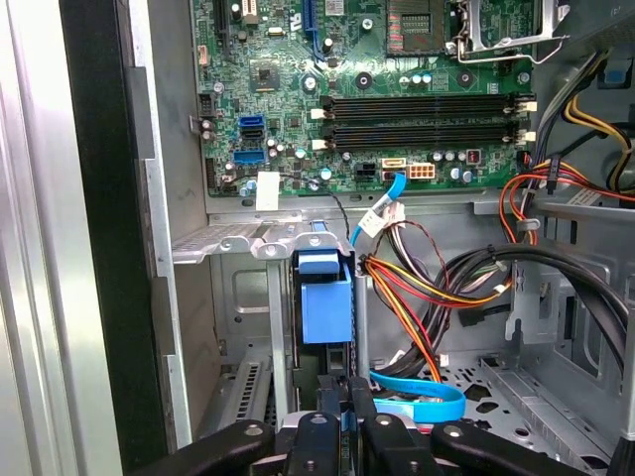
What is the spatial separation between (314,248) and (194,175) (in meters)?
0.152

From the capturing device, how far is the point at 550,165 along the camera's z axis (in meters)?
0.266

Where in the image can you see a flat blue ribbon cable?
[421, 397]

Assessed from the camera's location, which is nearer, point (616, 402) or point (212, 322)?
point (616, 402)

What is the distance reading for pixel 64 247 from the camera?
316mm

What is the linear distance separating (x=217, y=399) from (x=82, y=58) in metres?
0.221

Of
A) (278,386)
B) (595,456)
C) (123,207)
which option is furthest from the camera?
(595,456)

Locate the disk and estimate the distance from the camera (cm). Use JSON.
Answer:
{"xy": [325, 307], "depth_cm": 16.5}

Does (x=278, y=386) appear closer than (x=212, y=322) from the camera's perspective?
Yes

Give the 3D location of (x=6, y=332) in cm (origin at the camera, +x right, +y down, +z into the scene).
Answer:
(-25.9, 7.4, 32.3)

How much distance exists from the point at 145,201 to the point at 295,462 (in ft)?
0.340

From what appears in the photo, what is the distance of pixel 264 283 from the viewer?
322mm

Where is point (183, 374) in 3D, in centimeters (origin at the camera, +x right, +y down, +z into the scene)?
(-5.4, 5.3, 15.8)

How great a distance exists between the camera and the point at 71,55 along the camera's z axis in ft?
0.430

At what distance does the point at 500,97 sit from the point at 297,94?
148 millimetres

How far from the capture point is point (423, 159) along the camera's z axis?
0.294 metres

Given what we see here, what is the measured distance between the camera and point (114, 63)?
132 mm

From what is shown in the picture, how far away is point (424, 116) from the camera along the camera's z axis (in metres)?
0.286

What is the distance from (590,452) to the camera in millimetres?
224
